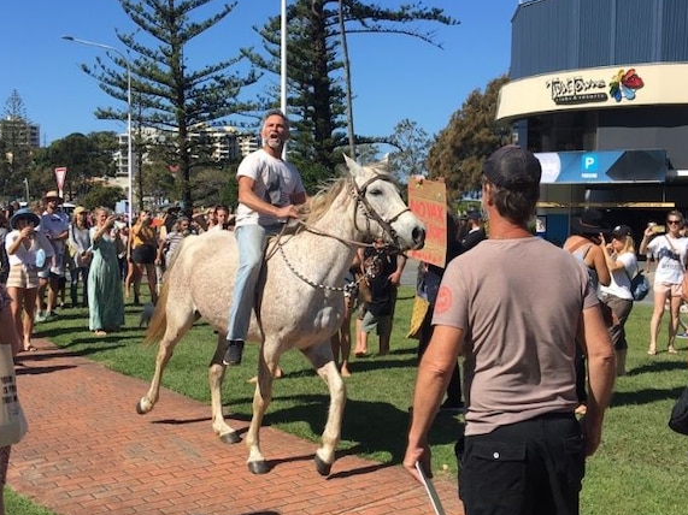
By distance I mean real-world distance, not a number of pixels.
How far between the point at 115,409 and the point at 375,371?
11.1 feet

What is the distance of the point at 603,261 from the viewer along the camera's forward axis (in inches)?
297

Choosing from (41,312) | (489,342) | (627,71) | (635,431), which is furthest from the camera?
(627,71)

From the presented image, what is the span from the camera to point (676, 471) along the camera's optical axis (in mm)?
6093

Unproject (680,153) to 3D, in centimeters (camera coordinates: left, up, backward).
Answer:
(-1717, 532, -4220)

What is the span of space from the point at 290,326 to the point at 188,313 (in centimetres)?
178

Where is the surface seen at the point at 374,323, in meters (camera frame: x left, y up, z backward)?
(-0.41, -0.90, -11.29)

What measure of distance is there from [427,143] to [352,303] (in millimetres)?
66194

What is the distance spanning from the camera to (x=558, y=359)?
297 cm

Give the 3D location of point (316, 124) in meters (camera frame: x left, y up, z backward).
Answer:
(1.11, 5.34, -33.63)

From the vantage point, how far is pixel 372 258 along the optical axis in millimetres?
9696

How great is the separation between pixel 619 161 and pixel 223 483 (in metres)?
40.5

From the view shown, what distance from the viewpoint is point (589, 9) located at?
1739 inches

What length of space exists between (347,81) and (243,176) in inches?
1010

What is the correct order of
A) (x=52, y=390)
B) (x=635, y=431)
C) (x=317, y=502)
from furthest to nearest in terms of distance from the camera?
(x=52, y=390)
(x=635, y=431)
(x=317, y=502)

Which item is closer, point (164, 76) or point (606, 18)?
point (164, 76)

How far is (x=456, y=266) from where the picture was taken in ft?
9.85

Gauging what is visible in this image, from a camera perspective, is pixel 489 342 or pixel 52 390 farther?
pixel 52 390

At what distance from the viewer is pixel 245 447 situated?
6.96 meters

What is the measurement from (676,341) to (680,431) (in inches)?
392

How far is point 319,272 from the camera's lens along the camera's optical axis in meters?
6.23

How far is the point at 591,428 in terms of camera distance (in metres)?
3.21

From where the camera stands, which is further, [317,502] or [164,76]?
[164,76]
